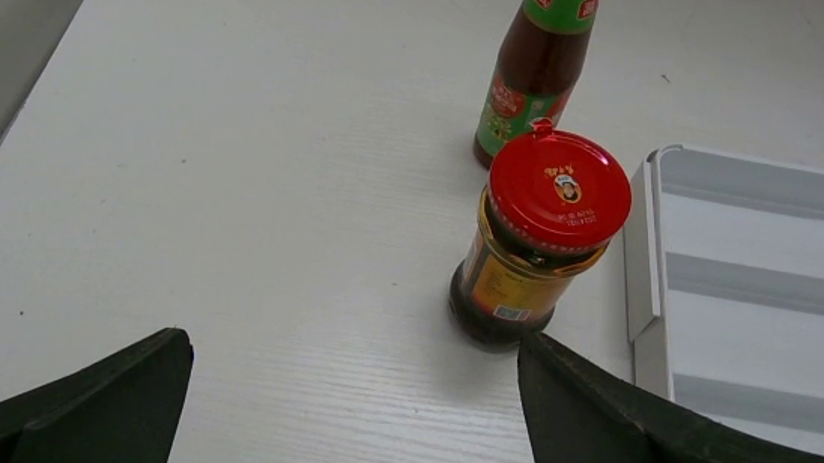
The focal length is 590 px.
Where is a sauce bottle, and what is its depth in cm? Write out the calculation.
Location: (549, 35)
Edge pixels: (512, 25), (585, 47)
Apparent size = sqrt((585 - 512)**2 + (47 - 25)**2) = 76 px
Real size ~ 4.4 cm
Depth = focal length * real size / apparent size = 590 * 4.4 / 76 = 34.2 cm
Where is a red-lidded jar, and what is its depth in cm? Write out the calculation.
Location: (555, 197)
Edge pixels: (480, 203), (579, 271)
Apparent size = sqrt((579 - 480)**2 + (271 - 203)**2) = 120 px
Real size ~ 5.6 cm
Depth = focal length * real size / apparent size = 590 * 5.6 / 120 = 27.5 cm
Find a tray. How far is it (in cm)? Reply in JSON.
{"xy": [746, 248], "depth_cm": 40.7}
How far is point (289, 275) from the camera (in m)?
0.392
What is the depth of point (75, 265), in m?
0.389
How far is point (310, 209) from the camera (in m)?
0.417
